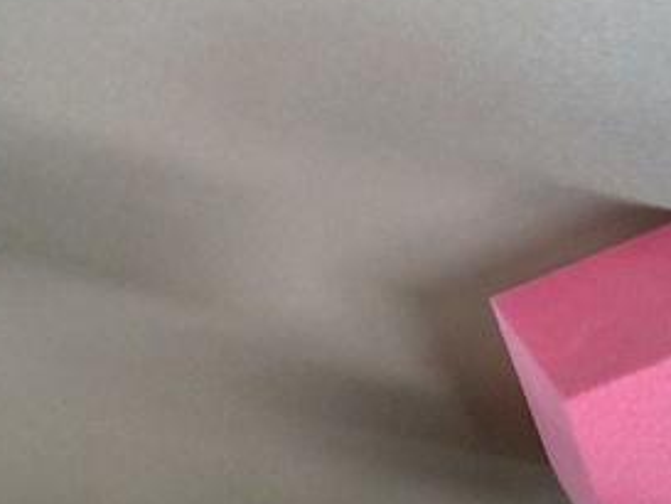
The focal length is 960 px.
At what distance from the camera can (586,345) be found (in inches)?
8.84

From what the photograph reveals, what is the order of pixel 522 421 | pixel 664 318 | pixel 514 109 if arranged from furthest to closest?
pixel 522 421 > pixel 514 109 > pixel 664 318

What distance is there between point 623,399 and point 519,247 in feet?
0.196

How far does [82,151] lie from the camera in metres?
0.237

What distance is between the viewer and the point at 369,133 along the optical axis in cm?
24.3

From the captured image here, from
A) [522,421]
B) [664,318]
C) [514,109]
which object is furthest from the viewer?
[522,421]

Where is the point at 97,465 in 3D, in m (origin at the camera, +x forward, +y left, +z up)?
(0.268, 0.067, -0.059)

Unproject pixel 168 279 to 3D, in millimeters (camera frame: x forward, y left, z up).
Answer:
(251, 44, -7)

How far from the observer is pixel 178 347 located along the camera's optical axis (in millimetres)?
258

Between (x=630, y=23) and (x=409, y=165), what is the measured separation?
0.218 ft

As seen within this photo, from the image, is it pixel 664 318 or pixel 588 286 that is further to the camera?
pixel 588 286

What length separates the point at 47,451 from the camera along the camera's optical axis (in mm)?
265

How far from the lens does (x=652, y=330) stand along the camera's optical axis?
219 millimetres

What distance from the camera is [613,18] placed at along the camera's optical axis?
23.8cm

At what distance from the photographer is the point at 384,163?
246mm

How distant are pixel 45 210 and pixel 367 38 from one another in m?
0.092

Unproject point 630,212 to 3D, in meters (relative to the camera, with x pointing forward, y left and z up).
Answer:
(0.257, -0.080, 0.011)

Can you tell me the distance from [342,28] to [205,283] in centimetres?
7.6

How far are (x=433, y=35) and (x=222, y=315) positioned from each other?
0.301 feet

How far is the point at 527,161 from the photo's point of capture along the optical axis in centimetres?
24.9

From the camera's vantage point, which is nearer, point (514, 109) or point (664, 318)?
point (664, 318)

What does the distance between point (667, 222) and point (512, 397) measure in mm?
65

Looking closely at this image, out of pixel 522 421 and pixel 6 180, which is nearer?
pixel 6 180
